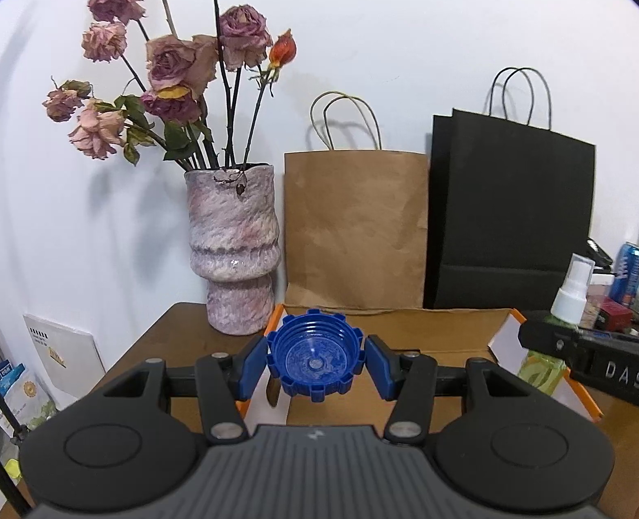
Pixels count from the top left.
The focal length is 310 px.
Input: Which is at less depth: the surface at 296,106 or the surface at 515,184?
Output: surface at 515,184
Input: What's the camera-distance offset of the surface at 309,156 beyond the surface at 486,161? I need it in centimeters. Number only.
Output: 8.7
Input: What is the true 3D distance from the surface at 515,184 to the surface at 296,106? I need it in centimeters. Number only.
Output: 34.1
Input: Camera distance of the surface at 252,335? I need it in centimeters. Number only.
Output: 44.5
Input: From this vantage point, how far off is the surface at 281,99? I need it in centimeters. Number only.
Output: 43.2
